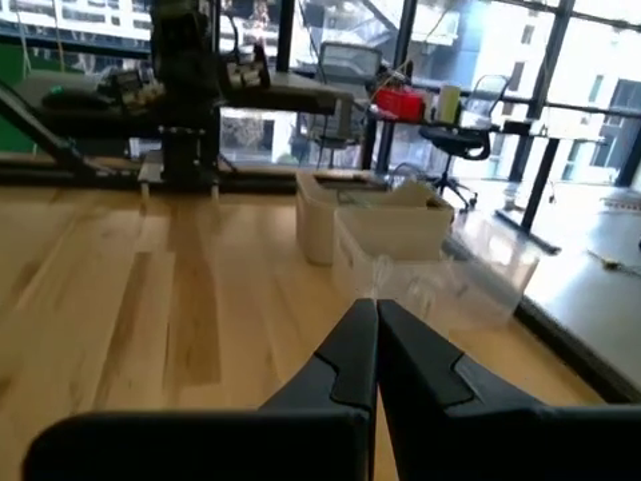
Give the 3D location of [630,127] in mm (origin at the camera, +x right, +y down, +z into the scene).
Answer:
(3230, -1175, 4321)

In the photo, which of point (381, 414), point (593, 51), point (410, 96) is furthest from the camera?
point (593, 51)

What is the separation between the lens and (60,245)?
508mm

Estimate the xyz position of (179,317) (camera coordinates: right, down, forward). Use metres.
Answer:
(-0.130, 0.071, 0.407)

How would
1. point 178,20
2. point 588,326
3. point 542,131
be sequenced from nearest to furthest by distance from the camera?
point 178,20, point 588,326, point 542,131

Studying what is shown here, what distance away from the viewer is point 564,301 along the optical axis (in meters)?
2.284

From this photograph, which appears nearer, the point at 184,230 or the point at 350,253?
the point at 350,253

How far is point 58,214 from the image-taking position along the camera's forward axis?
22.97 inches

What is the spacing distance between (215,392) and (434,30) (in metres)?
3.874

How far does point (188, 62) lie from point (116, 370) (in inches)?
13.92

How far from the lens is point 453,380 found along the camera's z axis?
0.064m

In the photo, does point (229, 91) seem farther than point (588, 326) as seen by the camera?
No

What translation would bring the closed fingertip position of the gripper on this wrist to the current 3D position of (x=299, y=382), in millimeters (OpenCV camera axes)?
(-19, 3, -44)

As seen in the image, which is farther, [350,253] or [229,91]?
[229,91]

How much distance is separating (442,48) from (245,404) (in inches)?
153.59

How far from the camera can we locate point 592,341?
195.9 cm

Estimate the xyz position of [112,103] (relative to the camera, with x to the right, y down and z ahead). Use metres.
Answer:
(-0.435, -0.288, 0.925)

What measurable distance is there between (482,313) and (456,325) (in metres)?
0.030

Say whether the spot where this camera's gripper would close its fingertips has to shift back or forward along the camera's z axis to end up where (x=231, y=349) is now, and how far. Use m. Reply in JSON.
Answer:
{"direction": "forward", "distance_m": 0.264}

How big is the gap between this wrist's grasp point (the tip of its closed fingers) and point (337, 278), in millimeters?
375

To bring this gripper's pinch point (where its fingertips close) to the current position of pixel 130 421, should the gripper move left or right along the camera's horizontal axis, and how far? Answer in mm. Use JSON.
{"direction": "left", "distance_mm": 31}

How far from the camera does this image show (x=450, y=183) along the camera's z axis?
3.541 meters

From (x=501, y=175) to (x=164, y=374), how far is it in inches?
170.25

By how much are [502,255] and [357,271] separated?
0.184 metres

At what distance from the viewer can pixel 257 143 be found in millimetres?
3304

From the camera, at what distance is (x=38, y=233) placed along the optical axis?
529 millimetres

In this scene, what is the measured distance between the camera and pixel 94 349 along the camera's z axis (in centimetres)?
35.4
